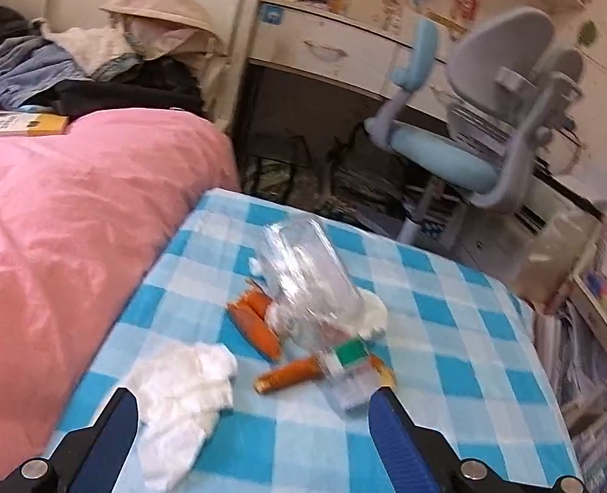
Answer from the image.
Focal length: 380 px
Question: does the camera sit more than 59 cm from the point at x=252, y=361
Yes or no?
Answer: No

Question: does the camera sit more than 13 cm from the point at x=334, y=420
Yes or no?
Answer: Yes

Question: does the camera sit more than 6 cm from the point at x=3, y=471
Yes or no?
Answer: Yes

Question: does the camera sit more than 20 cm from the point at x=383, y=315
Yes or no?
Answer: Yes

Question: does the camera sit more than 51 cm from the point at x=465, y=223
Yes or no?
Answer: Yes

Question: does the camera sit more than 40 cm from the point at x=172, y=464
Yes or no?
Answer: No

